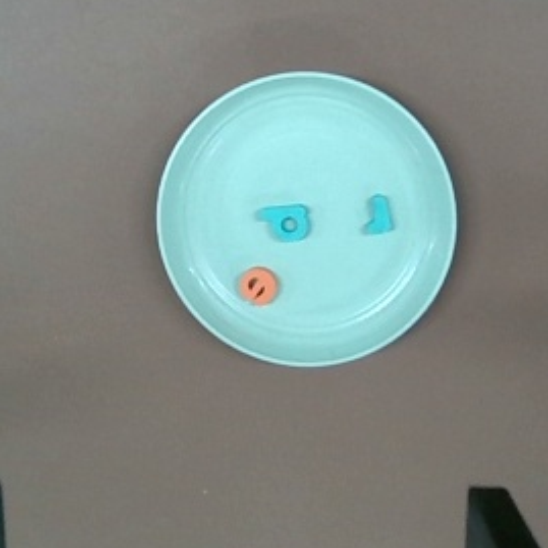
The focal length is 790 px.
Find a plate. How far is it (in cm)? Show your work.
Location: (304, 194)
Edges: (157, 218), (455, 218)
Size in the image = 455 - 157 = 298 px
True size ≈ 19.8 cm
Depth = focal length · true size / size in the image = 790 · 19.8 / 298 = 52.5 cm
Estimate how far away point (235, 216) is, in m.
0.545
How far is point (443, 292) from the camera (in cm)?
55.0
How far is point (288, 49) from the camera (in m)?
0.527
